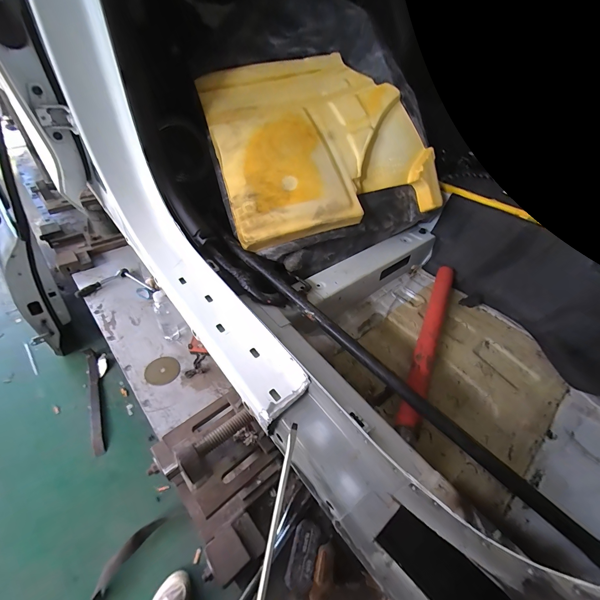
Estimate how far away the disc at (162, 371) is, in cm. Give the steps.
Edge pixels: (144, 371), (180, 371)
Real span ≈ 11.5 cm
Span in pixels = 180 − 144 = 36 px
Focal length ≈ 300 px
Depth = focal length × real span / span in pixels = 300 × 11.5 / 36 = 95.8 cm
